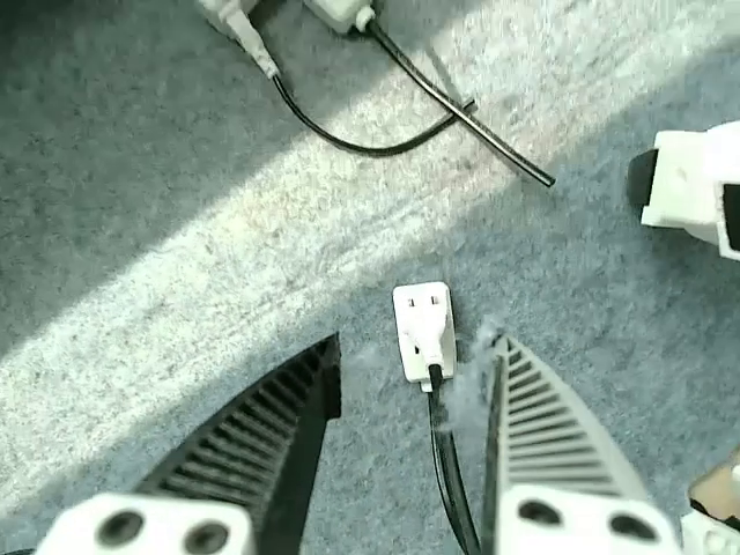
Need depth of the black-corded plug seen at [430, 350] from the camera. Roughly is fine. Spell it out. twenty-seven centimetres
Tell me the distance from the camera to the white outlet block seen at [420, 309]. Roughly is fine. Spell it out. twenty-eight centimetres
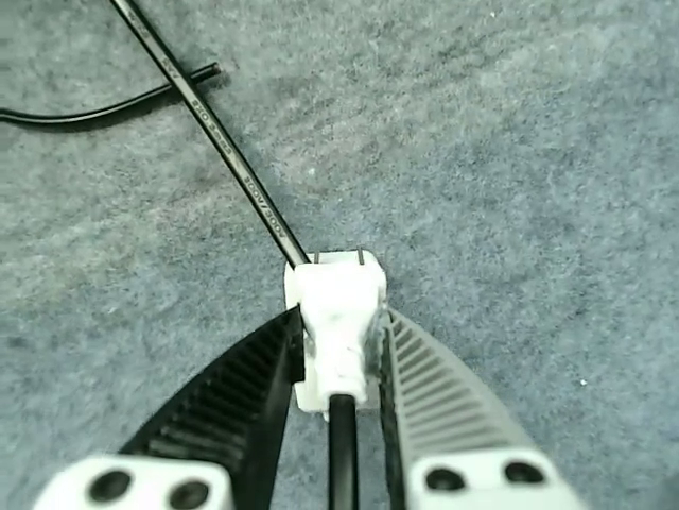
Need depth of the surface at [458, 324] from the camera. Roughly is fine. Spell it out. seventeen centimetres
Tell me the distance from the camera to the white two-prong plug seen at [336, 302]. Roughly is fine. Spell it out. thirteen centimetres
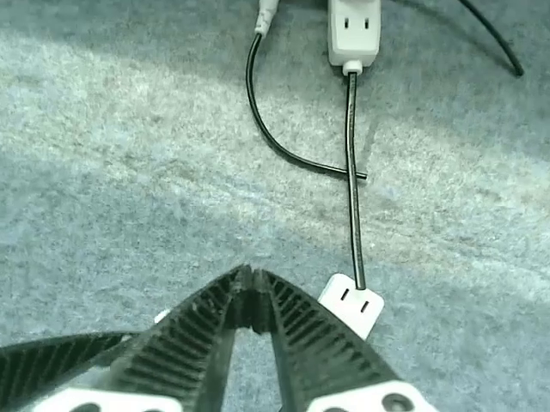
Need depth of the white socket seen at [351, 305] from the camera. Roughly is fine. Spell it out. twenty centimetres
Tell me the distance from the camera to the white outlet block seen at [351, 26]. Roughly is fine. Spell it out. twenty-two centimetres
